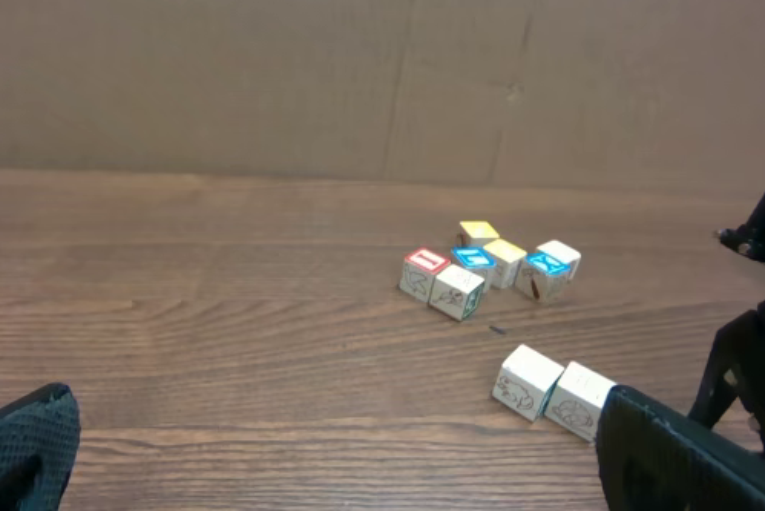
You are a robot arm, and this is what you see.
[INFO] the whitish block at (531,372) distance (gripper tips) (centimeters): 26
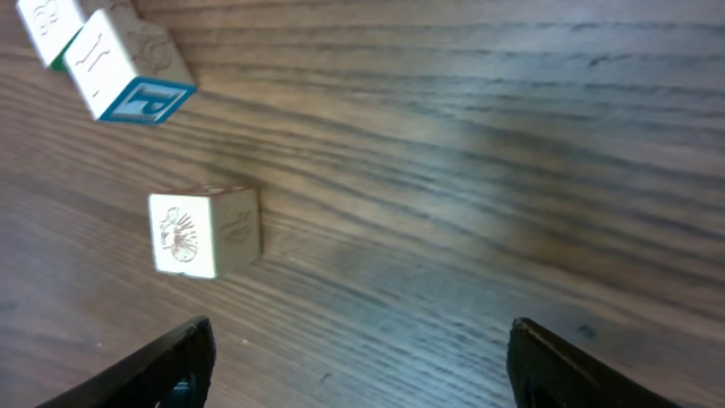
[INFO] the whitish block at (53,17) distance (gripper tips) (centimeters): 17
